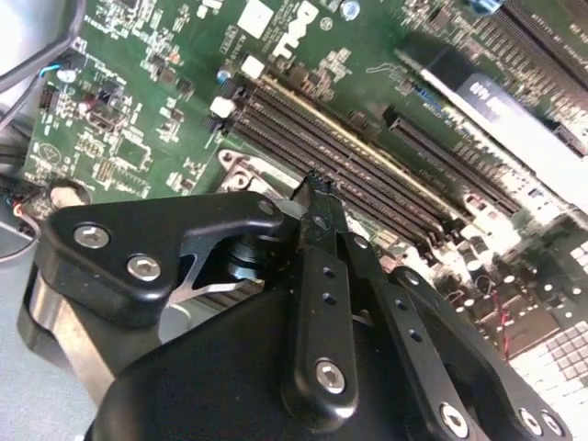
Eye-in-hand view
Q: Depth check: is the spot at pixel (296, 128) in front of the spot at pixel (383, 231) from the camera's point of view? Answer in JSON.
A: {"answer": true}
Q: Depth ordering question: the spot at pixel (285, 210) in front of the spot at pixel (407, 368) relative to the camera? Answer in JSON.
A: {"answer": false}
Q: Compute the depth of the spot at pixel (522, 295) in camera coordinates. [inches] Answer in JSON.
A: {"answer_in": 9}
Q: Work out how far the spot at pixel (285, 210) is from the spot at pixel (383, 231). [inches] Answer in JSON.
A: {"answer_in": 4}
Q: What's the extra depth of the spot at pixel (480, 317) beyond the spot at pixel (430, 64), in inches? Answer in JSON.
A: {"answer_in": 5}
